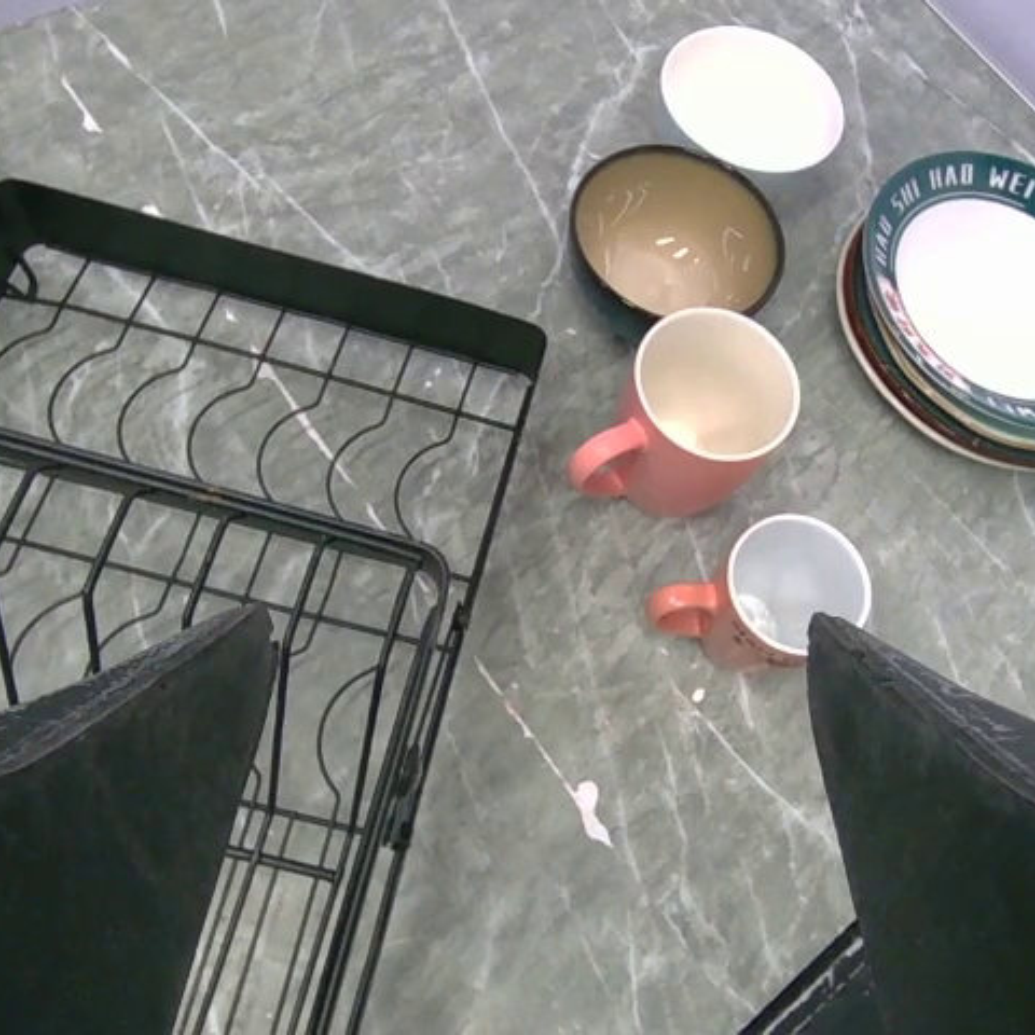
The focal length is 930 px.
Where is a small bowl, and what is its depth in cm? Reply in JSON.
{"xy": [673, 225], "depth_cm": 56.1}
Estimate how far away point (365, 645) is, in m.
0.468
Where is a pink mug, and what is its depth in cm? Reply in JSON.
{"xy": [712, 389], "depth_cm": 48.2}
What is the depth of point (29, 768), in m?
0.084
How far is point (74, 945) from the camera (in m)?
0.091
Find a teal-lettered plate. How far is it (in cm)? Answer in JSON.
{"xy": [1010, 292], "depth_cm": 58.3}
